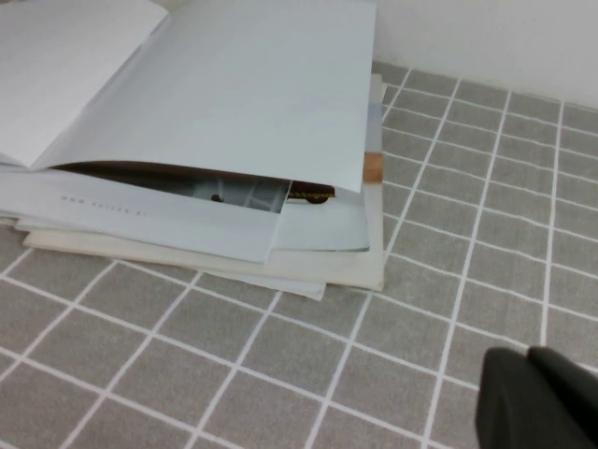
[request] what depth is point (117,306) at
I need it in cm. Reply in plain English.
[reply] Point (117,306) lies at roughly 31.2 centimetres from the camera.
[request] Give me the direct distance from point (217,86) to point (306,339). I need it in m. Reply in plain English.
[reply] Measured in 3D, the distance from point (217,86) to point (306,339) is 0.214 metres.
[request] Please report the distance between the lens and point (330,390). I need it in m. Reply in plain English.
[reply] Point (330,390) is at a depth of 0.285 metres.
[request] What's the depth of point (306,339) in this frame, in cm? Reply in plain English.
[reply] From the lens, point (306,339) is about 30.7 centimetres away.
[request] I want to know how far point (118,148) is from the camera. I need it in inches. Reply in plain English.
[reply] From the viewpoint of this photo, point (118,148) is 14.3 inches away.
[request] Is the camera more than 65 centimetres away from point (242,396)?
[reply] nope
